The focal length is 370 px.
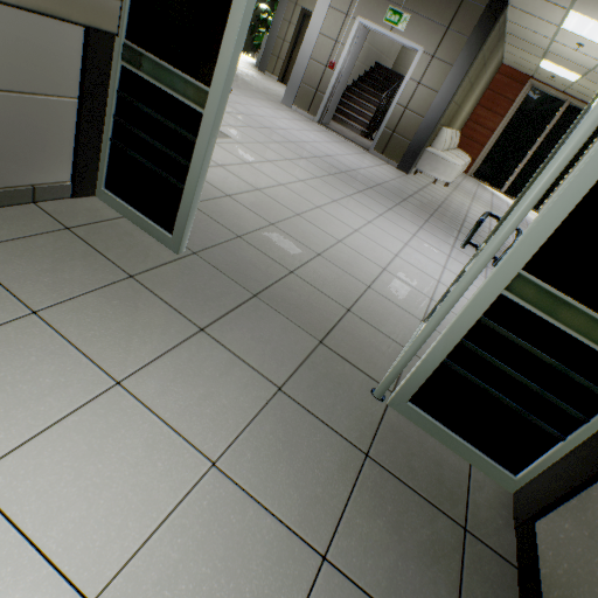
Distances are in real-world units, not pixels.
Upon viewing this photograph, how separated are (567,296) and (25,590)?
1995 millimetres

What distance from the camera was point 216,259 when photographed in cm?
248

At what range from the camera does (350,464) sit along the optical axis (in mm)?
1655

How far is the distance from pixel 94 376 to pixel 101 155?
1528mm

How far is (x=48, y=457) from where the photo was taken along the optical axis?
4.03 ft

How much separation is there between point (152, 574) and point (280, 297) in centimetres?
158

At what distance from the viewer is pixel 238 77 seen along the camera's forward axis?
30.2ft

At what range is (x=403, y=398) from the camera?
78.1 inches

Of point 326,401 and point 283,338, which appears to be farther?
point 283,338

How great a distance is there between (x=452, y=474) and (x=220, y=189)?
2.83m

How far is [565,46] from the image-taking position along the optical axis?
7.00 m

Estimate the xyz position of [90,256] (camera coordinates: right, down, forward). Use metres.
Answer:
(-1.12, -0.23, 2.03)

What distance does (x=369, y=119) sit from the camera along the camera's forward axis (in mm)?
10071

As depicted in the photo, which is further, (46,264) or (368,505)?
(46,264)

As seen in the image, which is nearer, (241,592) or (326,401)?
(241,592)

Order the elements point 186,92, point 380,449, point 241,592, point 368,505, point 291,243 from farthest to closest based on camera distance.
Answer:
point 291,243 → point 186,92 → point 380,449 → point 368,505 → point 241,592

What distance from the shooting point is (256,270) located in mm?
2572

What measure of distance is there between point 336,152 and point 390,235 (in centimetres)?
322

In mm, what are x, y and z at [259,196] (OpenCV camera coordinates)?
(-378, -1009, 3636)

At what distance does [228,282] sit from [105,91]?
128cm

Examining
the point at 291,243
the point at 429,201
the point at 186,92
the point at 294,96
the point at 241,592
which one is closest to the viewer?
the point at 241,592

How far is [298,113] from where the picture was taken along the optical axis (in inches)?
336

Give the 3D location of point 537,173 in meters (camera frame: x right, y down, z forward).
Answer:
(1.39, -0.73, 2.11)
